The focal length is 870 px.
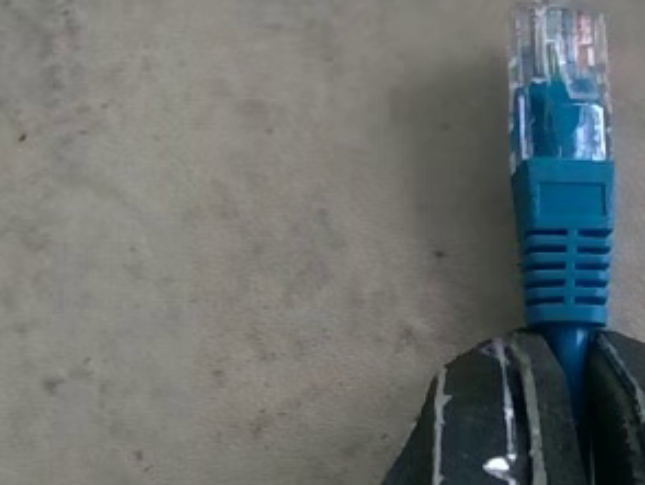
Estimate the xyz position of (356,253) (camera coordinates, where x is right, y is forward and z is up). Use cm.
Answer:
(0.4, 10.9, -0.1)

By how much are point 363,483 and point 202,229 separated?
1.47 inches

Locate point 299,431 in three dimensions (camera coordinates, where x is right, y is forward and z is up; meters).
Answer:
(-0.002, 0.101, -0.022)

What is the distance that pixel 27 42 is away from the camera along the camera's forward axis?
0.423 ft

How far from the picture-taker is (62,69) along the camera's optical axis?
12.6 cm

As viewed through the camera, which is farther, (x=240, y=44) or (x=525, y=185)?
(x=240, y=44)

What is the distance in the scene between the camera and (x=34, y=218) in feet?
0.381

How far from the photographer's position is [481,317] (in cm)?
10.5

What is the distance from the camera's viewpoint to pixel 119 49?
4.99 inches

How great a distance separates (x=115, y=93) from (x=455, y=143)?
0.046 m

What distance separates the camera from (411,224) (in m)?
0.109

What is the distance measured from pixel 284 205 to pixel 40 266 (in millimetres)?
31

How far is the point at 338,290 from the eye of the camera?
10.7cm

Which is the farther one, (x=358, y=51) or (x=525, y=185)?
(x=358, y=51)

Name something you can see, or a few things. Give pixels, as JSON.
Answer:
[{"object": "blue cable", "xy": [558, 176]}]

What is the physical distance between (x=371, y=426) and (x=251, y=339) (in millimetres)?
18

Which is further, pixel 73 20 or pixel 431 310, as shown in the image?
pixel 73 20

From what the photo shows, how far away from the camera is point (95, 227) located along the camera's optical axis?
0.382ft
